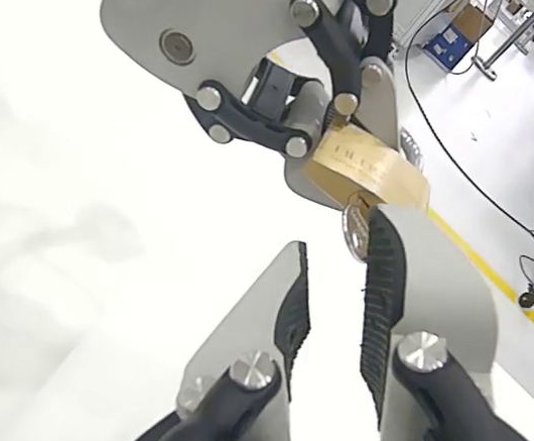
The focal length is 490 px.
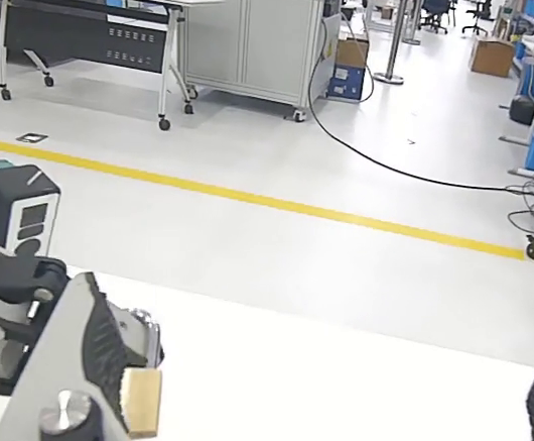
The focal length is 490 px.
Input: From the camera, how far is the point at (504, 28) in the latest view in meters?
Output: 6.94 m
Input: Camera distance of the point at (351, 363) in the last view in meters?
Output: 0.53 m
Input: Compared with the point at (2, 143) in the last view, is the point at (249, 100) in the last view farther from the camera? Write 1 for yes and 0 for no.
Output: 1
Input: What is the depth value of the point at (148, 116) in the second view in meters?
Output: 3.25 m
